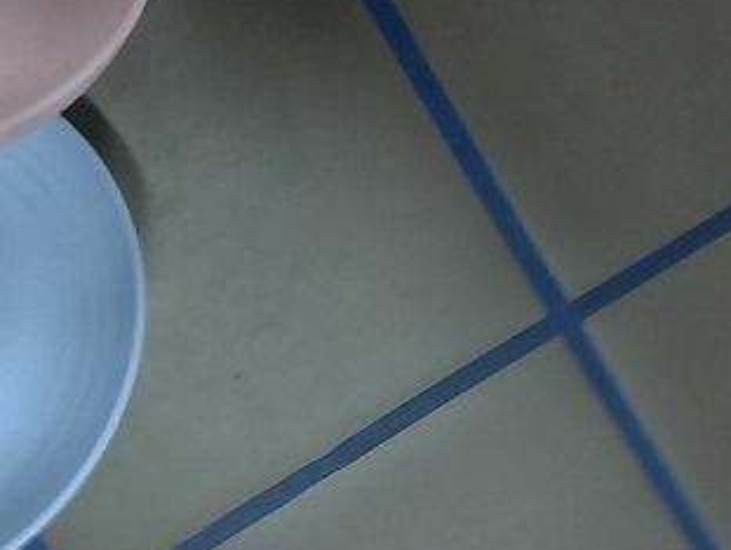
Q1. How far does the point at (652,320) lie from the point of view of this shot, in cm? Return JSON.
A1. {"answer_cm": 43.3}

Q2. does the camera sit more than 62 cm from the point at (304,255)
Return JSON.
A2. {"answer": false}

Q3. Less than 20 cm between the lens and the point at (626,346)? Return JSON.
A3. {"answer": false}

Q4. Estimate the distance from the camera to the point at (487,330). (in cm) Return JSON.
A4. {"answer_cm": 42.4}

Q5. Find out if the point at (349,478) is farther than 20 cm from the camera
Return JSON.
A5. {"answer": true}

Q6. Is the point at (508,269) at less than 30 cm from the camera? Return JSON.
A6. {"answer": false}

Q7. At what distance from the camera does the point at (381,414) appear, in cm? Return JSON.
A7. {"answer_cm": 42.5}

